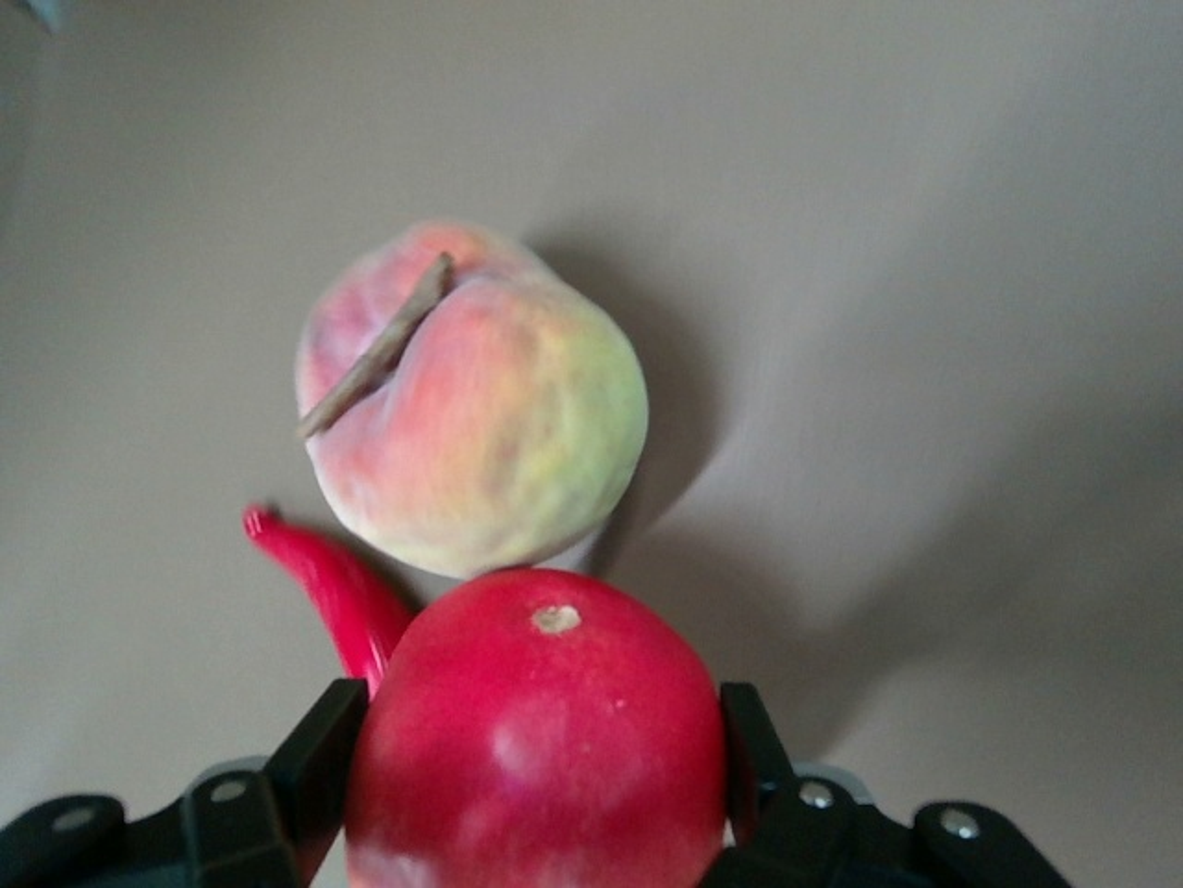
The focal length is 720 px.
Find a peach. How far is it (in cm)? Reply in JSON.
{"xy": [490, 448], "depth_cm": 14.5}
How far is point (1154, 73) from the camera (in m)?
0.153
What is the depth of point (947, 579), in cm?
17.2
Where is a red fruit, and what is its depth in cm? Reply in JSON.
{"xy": [540, 748], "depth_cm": 11.6}
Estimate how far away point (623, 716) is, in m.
0.121
